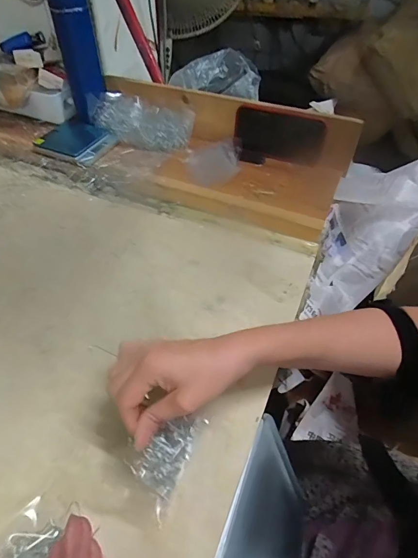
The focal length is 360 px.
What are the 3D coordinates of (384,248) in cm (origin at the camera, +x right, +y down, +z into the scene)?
(34.1, -6.0, 71.3)

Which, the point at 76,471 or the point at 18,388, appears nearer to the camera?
the point at 76,471

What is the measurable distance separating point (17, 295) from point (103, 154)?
324mm

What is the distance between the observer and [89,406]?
35.4cm

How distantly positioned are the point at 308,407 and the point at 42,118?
0.776 m

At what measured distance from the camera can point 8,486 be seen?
12.00 inches

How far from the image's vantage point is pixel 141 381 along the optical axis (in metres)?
0.281

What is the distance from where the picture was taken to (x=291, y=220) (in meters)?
0.544

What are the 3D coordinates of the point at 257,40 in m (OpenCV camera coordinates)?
(0.227, -1.123, 1.731)

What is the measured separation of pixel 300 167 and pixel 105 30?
429 millimetres

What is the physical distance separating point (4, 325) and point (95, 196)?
0.834ft

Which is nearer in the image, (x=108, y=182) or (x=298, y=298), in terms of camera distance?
(x=298, y=298)

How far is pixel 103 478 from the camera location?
1.023 feet

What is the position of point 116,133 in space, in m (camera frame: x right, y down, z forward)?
(-0.172, -0.270, 0.671)

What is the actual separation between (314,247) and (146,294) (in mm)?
241

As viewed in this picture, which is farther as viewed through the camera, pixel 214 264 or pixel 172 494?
pixel 214 264

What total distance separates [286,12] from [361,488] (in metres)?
1.644

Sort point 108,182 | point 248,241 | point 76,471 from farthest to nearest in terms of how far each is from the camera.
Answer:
1. point 108,182
2. point 248,241
3. point 76,471

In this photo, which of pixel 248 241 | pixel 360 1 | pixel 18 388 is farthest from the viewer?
pixel 360 1

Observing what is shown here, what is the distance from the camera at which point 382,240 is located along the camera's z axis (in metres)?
0.728

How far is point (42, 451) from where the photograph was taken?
324 millimetres

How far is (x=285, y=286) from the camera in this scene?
0.462 meters

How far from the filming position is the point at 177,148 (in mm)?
659
